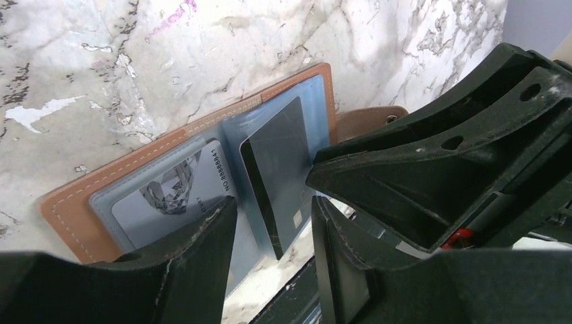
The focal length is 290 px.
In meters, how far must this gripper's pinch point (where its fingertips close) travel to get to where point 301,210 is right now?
0.045

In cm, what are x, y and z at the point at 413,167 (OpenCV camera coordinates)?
(6.3, 0.1, 14.7)

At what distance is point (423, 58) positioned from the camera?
291 millimetres

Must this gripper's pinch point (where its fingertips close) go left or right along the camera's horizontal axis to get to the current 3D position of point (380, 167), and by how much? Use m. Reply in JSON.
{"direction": "right", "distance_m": 0.055}

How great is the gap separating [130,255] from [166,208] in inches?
1.88

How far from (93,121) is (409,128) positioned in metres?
0.151

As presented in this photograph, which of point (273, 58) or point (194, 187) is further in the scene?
point (273, 58)

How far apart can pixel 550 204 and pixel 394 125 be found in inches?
3.16

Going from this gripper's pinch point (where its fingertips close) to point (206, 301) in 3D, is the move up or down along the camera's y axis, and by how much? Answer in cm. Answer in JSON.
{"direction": "down", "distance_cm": 2.4}

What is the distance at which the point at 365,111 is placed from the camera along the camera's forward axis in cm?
20.9

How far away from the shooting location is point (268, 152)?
0.511ft

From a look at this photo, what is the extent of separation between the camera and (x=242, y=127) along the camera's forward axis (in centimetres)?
14.1

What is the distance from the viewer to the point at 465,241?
15.1 cm

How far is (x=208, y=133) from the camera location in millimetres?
138

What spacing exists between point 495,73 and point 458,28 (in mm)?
247

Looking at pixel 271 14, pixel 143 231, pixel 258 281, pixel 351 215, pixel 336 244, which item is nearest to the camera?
pixel 336 244

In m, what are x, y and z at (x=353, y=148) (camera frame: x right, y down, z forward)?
(0.039, -0.010, 0.179)

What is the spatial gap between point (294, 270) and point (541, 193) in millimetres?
163

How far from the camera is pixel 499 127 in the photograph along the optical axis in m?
0.116

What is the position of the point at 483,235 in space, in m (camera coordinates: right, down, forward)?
(0.098, 0.035, 0.146)

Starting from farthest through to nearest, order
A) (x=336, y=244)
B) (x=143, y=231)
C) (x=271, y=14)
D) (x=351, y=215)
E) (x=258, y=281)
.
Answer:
(x=351, y=215), (x=258, y=281), (x=271, y=14), (x=143, y=231), (x=336, y=244)

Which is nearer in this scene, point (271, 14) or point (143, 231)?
point (143, 231)

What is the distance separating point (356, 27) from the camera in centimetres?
19.9

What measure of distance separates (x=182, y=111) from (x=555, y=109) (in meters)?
0.148

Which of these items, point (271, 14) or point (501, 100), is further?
point (271, 14)

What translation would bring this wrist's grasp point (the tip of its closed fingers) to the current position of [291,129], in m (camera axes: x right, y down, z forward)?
(0.008, -0.039, 0.017)

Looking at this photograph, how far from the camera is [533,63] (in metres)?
0.136
